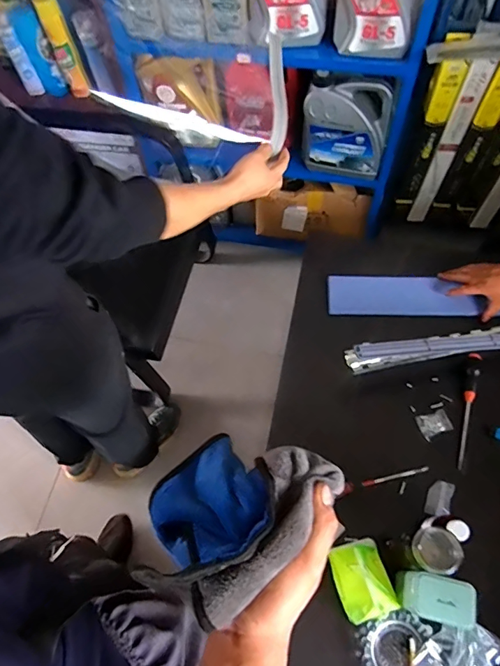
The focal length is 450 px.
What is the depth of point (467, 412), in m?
0.935
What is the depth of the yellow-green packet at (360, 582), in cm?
79.2
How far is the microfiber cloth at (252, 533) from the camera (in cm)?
36.2
